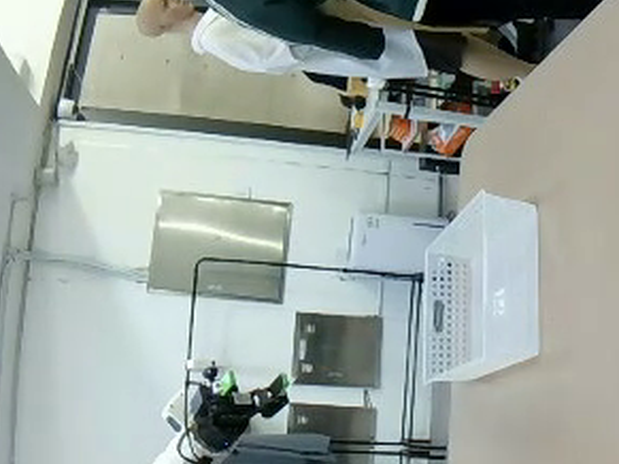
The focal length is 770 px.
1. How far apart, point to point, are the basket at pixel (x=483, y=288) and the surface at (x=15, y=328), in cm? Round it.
354 centimeters
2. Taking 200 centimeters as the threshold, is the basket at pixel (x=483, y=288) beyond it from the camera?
no
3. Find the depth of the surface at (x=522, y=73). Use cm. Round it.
257 centimeters
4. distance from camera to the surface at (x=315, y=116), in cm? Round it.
457 centimeters
